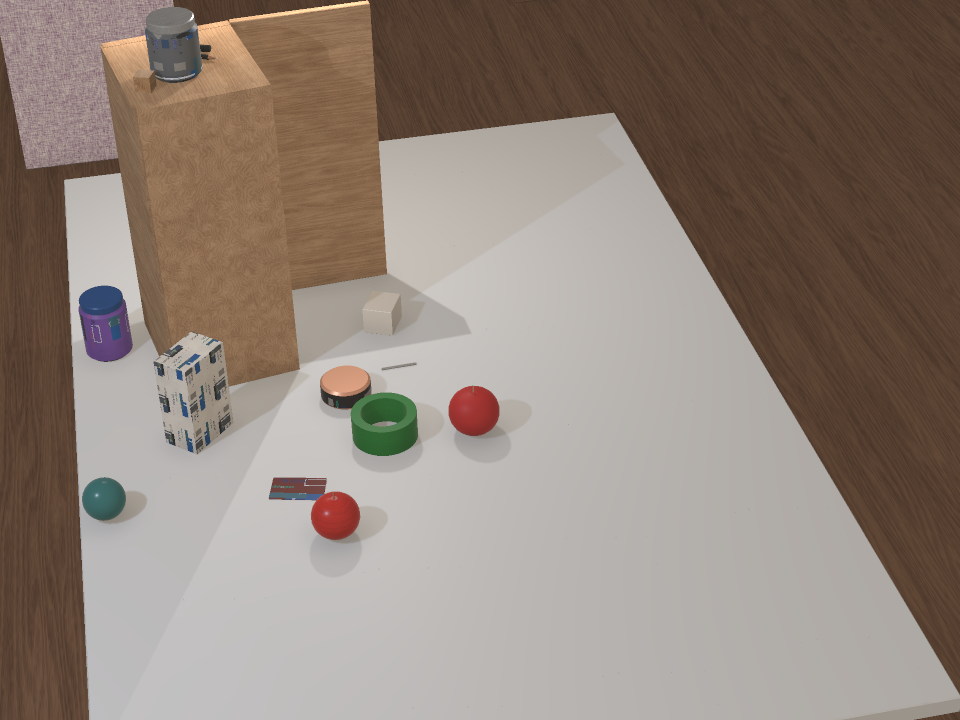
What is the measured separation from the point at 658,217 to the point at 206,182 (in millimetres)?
1010

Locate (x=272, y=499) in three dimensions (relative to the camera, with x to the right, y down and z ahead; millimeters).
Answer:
(-324, 218, 2790)

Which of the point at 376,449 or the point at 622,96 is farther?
the point at 622,96

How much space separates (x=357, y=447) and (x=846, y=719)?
3.006 ft

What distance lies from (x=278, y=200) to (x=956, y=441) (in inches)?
69.68

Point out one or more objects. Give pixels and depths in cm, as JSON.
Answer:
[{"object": "can", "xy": [344, 386], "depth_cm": 297.0}, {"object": "jar", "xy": [173, 44], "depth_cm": 272.8}]

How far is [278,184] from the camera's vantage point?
2.859 m

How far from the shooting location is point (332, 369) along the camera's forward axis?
301.0 centimetres

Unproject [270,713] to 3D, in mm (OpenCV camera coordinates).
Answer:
(-284, 479, 2421)

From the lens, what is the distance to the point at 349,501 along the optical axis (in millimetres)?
2684

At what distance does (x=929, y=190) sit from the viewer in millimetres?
4794

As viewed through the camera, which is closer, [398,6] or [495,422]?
[495,422]

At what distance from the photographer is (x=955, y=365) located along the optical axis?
4.142 metres

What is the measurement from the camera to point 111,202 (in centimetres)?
355.3

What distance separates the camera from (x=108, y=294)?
3.073 meters

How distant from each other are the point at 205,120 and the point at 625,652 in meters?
1.029

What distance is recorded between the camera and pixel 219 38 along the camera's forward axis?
289.9cm
